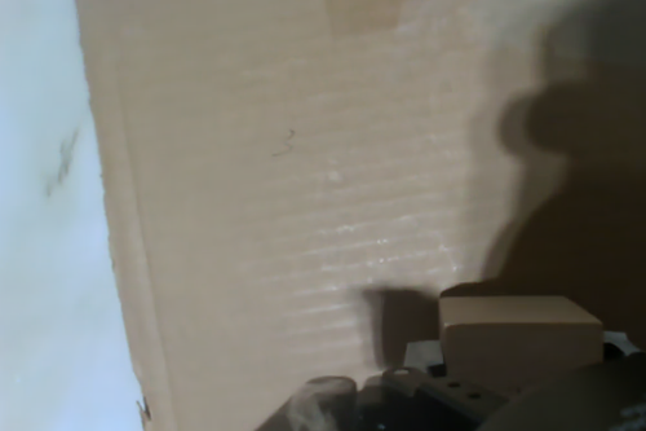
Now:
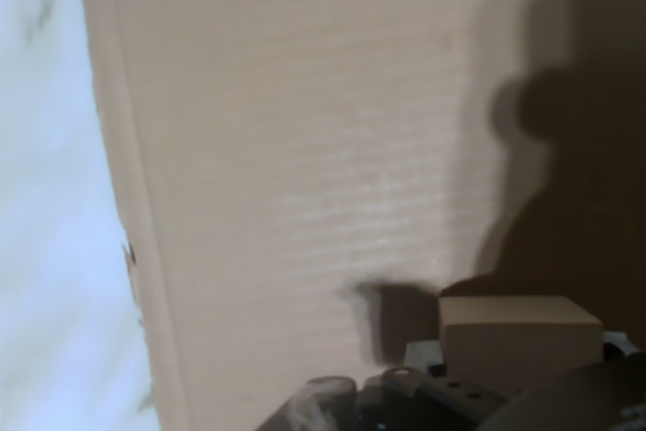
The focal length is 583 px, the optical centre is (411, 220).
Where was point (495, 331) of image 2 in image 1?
moved
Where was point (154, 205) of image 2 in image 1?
[168, 358]
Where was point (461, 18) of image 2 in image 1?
[466, 174]
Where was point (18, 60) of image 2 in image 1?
[37, 218]
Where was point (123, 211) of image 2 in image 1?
[138, 364]
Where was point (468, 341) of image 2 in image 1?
moved
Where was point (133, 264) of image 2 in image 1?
[148, 416]
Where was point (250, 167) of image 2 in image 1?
[261, 320]
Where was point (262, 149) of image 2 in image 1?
[274, 302]
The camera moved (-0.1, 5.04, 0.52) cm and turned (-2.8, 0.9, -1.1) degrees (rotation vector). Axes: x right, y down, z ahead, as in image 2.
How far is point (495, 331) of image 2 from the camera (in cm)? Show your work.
In image 1: it moved, so can't triangulate
Estimated depth ≈ 16.7 cm
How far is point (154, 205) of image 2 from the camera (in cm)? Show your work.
In image 1: (168, 358)
Lens distortion: small
Corrected for the turn = (168, 358) rotated by (2.8, -0.9, 1.1) degrees = (157, 324)
Shift in y = 324 − 205 = 119 px
Pixels from centre = 324 − 220 = 104 px
Depth = (focal length × move down − pixels from centre × move ahead) ÷ shift = (583 × 5.04 − 104 × 0.52) ÷ 119 = (2938.32 − 54.08) ÷ 119 = 2884.24 ÷ 119 = 24.2 cm
